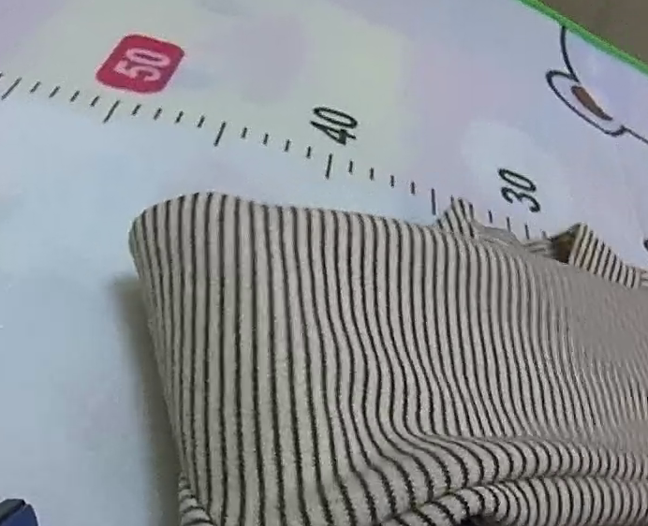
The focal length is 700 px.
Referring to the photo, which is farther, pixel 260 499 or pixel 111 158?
pixel 111 158

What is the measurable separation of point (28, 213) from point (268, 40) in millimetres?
198

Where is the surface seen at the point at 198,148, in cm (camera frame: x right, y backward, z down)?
(-5.2, -29.2, -4.9)

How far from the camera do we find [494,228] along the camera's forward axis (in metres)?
0.31

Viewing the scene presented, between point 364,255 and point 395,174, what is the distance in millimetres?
154

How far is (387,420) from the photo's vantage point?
14.1cm

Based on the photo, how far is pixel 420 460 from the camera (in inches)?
5.25

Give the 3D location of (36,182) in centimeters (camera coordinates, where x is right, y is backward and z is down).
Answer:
(-10.9, -25.0, -3.3)

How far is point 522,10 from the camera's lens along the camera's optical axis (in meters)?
0.52

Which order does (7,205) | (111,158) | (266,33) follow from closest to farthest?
(7,205) → (111,158) → (266,33)

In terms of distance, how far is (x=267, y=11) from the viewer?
0.41m

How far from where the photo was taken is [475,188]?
335mm

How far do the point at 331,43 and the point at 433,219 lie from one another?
15.6 centimetres

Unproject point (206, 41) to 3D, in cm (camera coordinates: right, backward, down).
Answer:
(-6.1, -36.5, -12.2)

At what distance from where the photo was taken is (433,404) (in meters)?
0.15

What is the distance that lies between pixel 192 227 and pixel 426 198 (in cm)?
16.5

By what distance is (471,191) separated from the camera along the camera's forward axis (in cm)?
33.2

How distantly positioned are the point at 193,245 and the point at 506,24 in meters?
0.41

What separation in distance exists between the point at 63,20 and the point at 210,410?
279 mm

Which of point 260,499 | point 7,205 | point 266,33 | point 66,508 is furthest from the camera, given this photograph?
point 266,33

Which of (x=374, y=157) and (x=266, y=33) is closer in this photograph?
(x=374, y=157)

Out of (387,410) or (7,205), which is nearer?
(387,410)

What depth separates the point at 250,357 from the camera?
14.8cm
